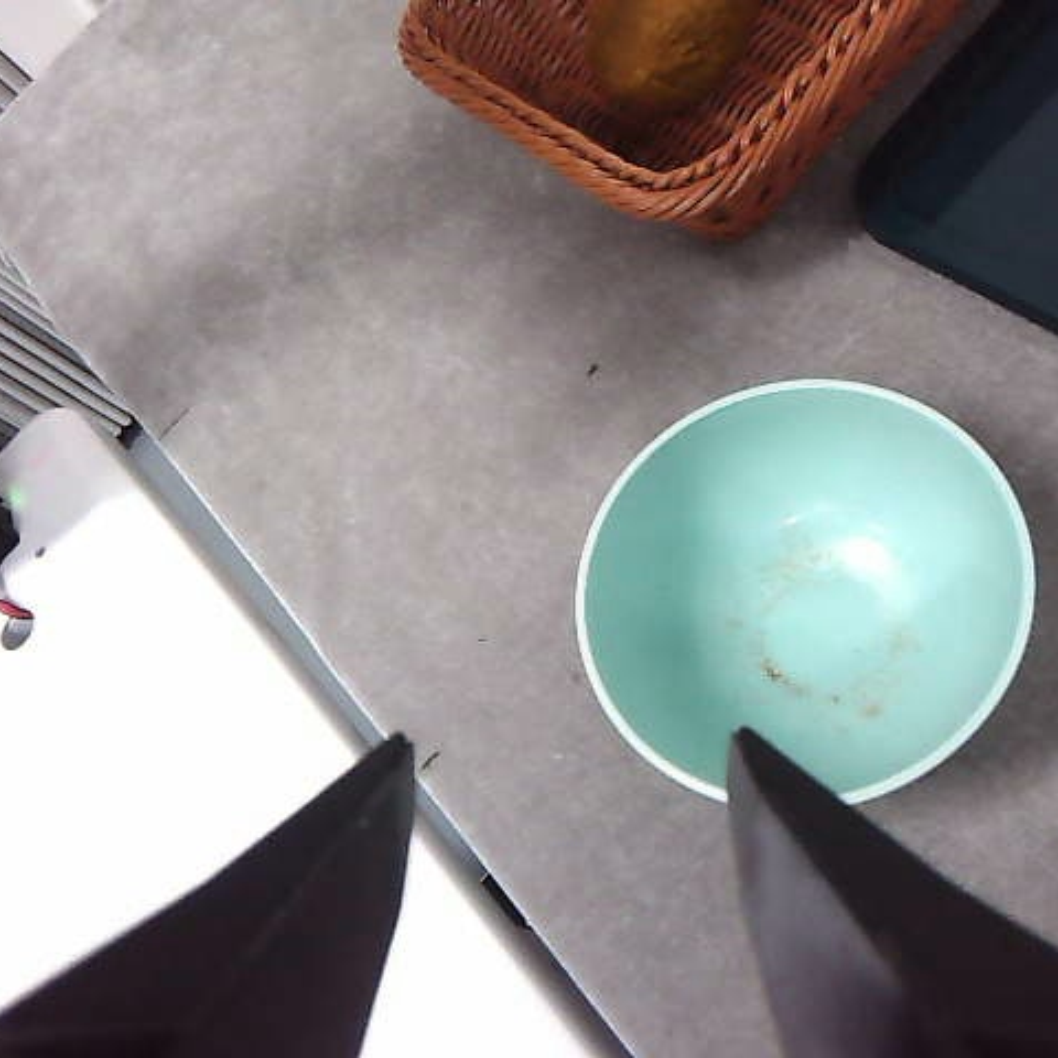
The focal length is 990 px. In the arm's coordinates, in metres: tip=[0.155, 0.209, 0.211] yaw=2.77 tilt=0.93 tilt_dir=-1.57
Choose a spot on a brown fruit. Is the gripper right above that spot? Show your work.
Brown fruit: at (664, 45)
Spot straight below the gripper: (860, 922)
Gap right in the image ≈ -0.023 m
Gap up in the image ≈ 0.297 m
Image right, in the arm's axes = (cos(yaw), sin(yaw)) = (cos(2.77), sin(2.77)) = (-0.932, 0.363)
Image up, in the arm's axes = (-sin(yaw), cos(yaw)) = (-0.363, -0.932)
Move = gap right * image right + gap up * image up = -0.023 * (-0.932, 0.363) + 0.297 * (-0.363, -0.932) = (-0.086, -0.285) m
New position = tip + move = (0.155, 0.209) + (-0.086, -0.285) = (0.069, -0.076) m
Distance to move = sqrt((-0.086)^2 + (-0.285)^2) = 0.298 m
Lined up (within 0.02 m)? 0.298 >= 0.02, so no
